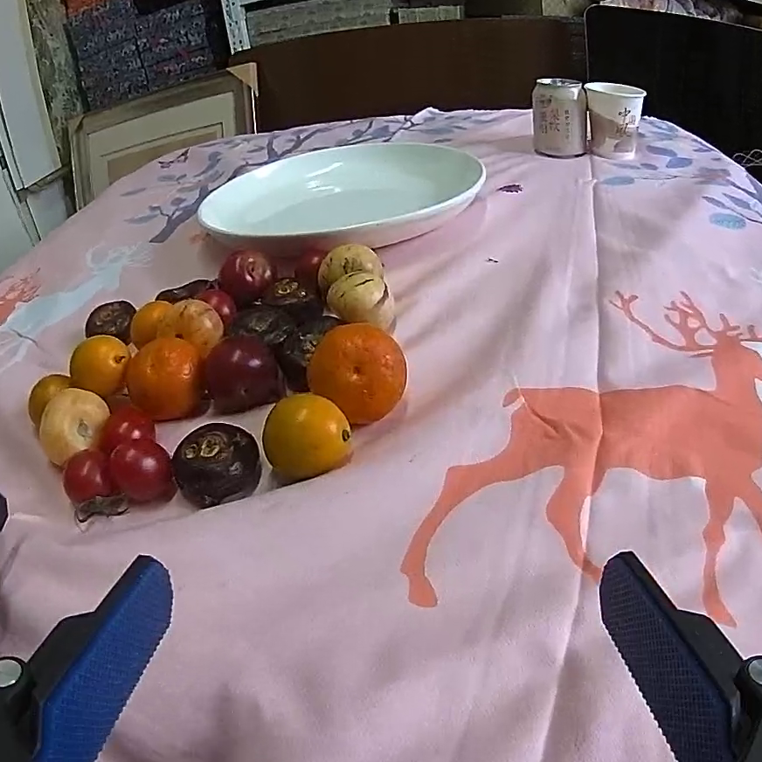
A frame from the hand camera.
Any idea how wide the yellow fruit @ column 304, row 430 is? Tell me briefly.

Edge to edge, the yellow fruit @ column 304, row 430 spans 3.9 centimeters.

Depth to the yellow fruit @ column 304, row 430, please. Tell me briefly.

The depth of the yellow fruit @ column 304, row 430 is 22.3 centimeters.

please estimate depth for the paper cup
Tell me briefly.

The z-distance from the camera to the paper cup is 49.0 centimeters.

